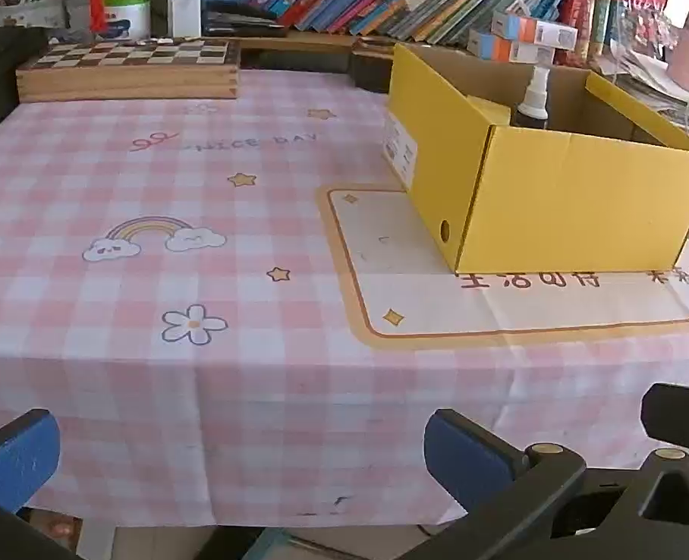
Operator: what is distance between the spot at pixel 420,130 and the spot at pixel 484,153
[mm] No need to be exact. Just the number.
Robot: 121
Operator: what is distance between the spot at pixel 262,25 and the spot at pixel 376,468
[mm] No need to be exact. Just the number.
Robot: 686
Operator: what is distance between the spot at pixel 231,69 and the spot at pixel 322,171
[mm] No need to be exact. Just the number.
Robot: 223
Operator: Give the depth of the spot at pixel 262,25 relative to the camera. [mm] No need to be exact. Just the number.
Robot: 807
